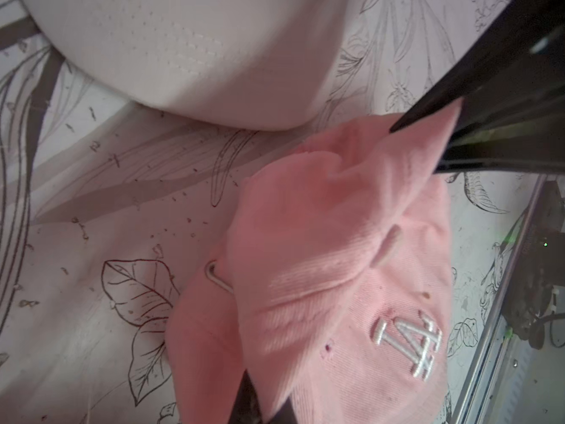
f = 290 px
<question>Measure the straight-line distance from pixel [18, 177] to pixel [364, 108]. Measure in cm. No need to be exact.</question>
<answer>20 centimeters</answer>
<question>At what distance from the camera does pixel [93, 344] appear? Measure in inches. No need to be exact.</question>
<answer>5 inches</answer>
